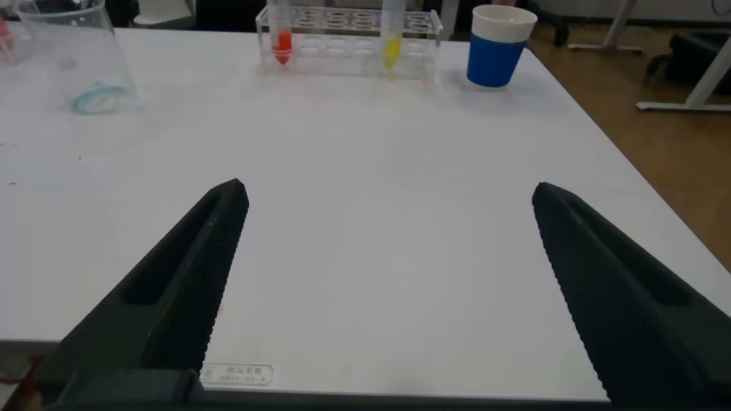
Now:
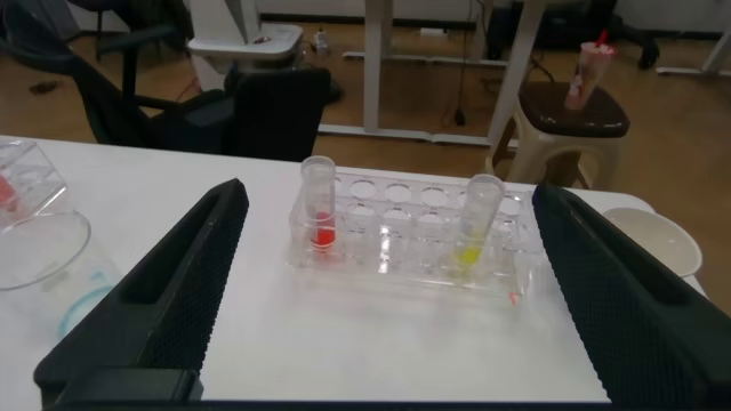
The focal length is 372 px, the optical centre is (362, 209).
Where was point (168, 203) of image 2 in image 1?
[150, 51]
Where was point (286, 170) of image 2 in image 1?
[248, 35]
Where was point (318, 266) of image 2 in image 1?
[280, 73]
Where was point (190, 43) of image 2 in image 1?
[134, 18]
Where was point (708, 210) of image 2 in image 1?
hidden
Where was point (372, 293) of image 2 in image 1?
[323, 83]
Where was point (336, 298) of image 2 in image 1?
[295, 85]
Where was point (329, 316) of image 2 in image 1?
[291, 93]
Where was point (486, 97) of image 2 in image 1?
hidden
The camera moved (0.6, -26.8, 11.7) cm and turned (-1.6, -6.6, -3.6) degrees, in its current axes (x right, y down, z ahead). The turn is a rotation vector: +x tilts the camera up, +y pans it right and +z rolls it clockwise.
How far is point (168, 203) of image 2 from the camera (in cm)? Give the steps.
In image 1: (150, 51)
Lens distortion: small
With the camera's turn undone = (150, 51) rotated by (1.6, 6.6, 3.6) degrees = (211, 36)
Shift in y = 36 - 203 = -167 px
Pixels from centre = 36 - 209 = -173 px
Depth = (focal length · move down - pixels from centre · move ahead) / shift = (372 · (-26.8) - (-173) · 11.7) / (-167) = (-9969.6 - (-2024.1)) / (-167) = -7945.5 / (-167) = 47.6 cm
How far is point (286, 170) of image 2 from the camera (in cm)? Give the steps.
In image 1: (248, 35)
Lens distortion: small
With the camera's turn undone = (248, 35) rotated by (1.6, 6.6, 3.6) degrees = (303, 22)
Shift in y = 22 - 170 = -148 px
Pixels from centre = 22 - 209 = -187 px
Depth = (focal length · move down - pixels from centre · move ahead) / shift = (372 · (-26.8) - (-187) · 11.7) / (-148) = (-9969.6 - (-2187.9)) / (-148) = -7781.7 / (-148) = 52.6 cm
